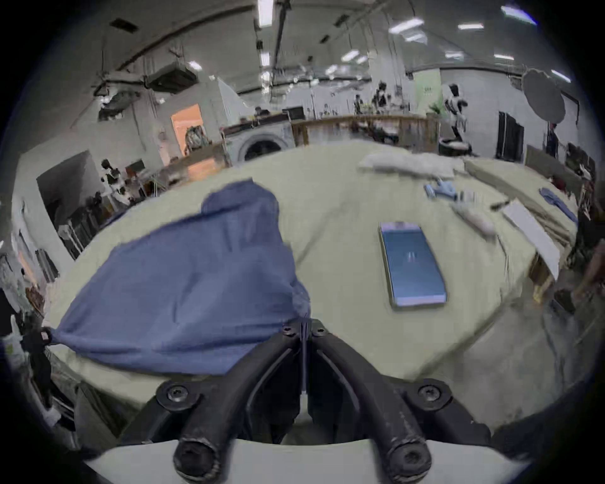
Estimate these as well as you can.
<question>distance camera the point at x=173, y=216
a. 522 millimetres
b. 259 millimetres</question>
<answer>a</answer>
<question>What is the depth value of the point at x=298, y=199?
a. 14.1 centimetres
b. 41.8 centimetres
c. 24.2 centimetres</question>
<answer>b</answer>
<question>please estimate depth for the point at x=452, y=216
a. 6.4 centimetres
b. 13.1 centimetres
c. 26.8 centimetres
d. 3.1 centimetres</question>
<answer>c</answer>
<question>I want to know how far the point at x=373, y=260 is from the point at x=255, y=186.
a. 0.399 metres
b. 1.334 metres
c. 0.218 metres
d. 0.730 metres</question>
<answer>a</answer>
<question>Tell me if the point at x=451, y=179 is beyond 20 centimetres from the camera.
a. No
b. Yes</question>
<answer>b</answer>
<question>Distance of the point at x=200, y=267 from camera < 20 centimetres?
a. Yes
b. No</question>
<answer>b</answer>
